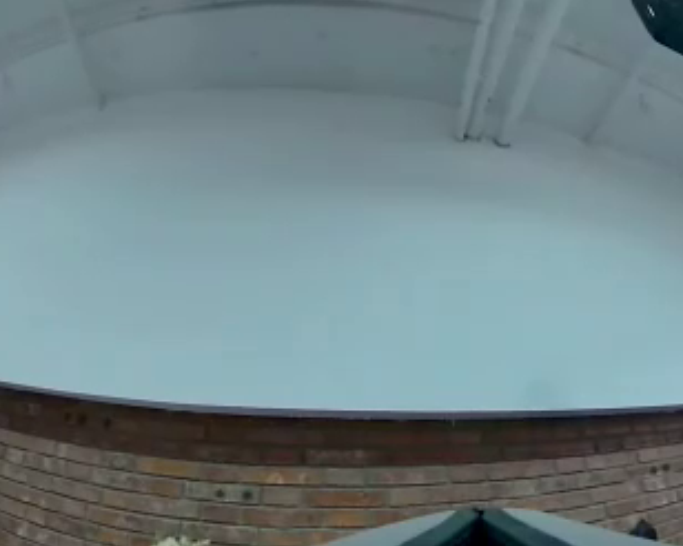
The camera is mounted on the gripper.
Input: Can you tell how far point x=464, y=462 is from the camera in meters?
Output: About 0.83 meters from the camera.
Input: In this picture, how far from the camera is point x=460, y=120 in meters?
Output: The camera is 1.47 meters from point x=460, y=120.
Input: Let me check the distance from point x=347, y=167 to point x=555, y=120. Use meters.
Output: 1.23 meters or so.
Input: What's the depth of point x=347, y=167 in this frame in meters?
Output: I'd say 1.38 meters.
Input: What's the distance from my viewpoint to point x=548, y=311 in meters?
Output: 0.98 meters from the camera.
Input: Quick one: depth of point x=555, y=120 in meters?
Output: The camera is 1.60 meters from point x=555, y=120.
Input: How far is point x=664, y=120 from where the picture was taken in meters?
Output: About 1.36 meters from the camera.
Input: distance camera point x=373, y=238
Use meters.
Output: 1.18 meters, roughly.
